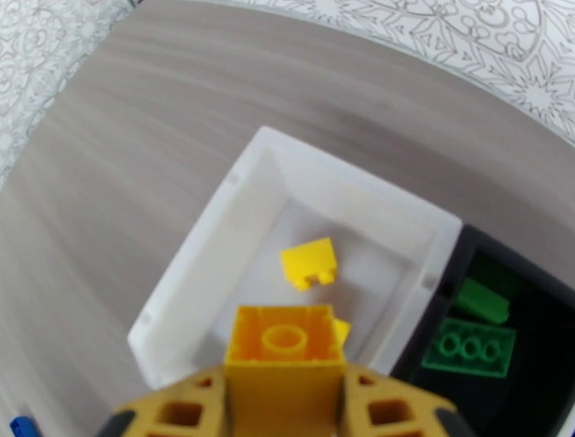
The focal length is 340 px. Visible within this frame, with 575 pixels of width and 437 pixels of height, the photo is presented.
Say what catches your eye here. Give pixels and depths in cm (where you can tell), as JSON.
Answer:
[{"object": "white bin", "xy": [197, 273], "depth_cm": 17.7}, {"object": "yellow brick", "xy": [285, 348]}]

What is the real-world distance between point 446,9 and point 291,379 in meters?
0.307

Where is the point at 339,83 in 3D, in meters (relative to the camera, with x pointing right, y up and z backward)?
(0.046, 0.120, -0.279)

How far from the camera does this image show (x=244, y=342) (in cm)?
9.5

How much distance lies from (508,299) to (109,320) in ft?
0.991

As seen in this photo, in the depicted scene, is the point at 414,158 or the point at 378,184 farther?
the point at 414,158

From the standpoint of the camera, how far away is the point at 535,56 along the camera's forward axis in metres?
0.202

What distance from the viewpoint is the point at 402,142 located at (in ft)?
0.825

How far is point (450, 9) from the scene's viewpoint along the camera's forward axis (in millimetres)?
225

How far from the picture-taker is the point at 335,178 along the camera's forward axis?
17.2 cm

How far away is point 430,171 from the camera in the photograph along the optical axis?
0.240 metres

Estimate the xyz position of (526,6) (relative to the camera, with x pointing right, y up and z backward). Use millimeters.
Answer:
(195, 171, -168)

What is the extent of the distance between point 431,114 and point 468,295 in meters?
0.156

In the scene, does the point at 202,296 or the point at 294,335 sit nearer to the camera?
the point at 294,335

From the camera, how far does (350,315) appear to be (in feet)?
0.712

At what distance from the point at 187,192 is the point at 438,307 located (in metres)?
0.212

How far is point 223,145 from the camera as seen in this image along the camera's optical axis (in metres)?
0.279

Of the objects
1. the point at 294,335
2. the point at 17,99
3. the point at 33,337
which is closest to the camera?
the point at 294,335
